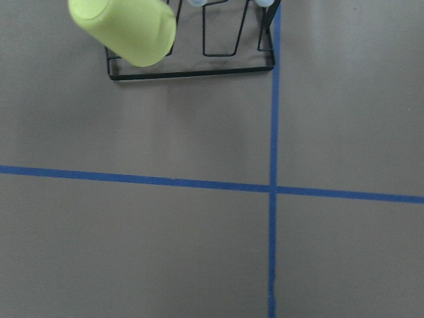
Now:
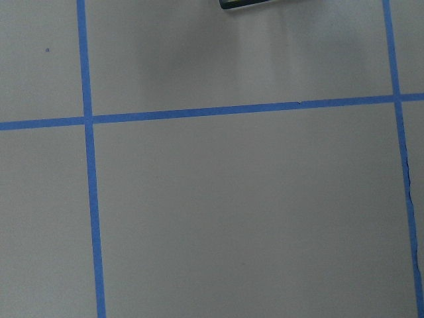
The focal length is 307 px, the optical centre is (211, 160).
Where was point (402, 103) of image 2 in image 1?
[277, 194]
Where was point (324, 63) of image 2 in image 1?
[204, 145]
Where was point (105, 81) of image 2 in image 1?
out of view
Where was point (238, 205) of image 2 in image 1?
[89, 275]
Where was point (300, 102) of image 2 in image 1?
[173, 179]
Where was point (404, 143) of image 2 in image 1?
[273, 235]
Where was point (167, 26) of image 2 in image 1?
[55, 88]
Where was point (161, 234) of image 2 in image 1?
[3, 294]
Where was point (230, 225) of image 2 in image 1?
[77, 296]
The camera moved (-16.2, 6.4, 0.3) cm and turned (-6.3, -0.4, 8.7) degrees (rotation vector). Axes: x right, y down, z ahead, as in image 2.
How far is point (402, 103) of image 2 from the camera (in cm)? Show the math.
In image 1: (277, 194)
Lens distortion: small
Corrected for the turn = (277, 194) rotated by (6.3, 0.4, -8.7) degrees = (281, 150)
Shift in x = 281 − 402 = -121 px
Pixels from centre = 281 − 211 = 70 px
Depth = (focal length × move right − pixels from centre × move ahead) / shift = (307 × (-16.2) − 70 × 0.3) / (-121) = (-4973.4 − 21) / (-121) = -4994.4 / (-121) = 41.3 cm
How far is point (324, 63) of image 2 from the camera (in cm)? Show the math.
In image 1: (204, 145)
Lens distortion: small
Corrected for the turn = (204, 145) rotated by (6.3, 0.4, -8.7) degrees = (201, 112)
Shift in x = 201 − 324 = -123 px
Pixels from centre = 201 − 211 = -10 px
Depth = (focal length × move right − pixels from centre × move ahead) / shift = (307 × (-16.2) − (-10) × 0.3) / (-123) = (-4973.4 − (-3)) / (-123) = -4970.4 / (-123) = 40.4 cm
